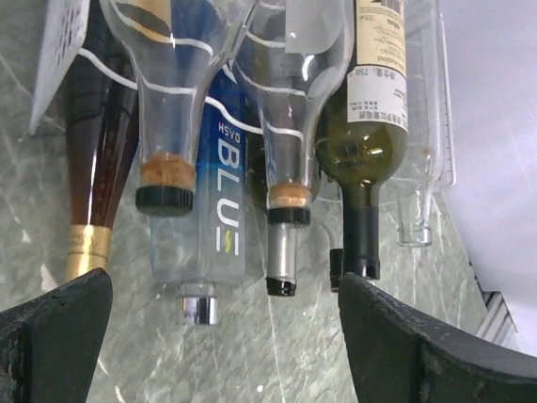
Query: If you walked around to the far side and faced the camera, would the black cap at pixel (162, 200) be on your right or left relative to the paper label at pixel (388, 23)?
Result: right
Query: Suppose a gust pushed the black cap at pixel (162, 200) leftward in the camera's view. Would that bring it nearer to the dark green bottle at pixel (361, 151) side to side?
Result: no
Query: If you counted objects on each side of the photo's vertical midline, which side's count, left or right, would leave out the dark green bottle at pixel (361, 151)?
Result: left
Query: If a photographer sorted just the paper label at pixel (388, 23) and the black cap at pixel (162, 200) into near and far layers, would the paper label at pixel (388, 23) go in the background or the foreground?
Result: the background
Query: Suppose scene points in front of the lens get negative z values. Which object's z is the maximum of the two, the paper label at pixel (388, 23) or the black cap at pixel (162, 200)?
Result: the black cap
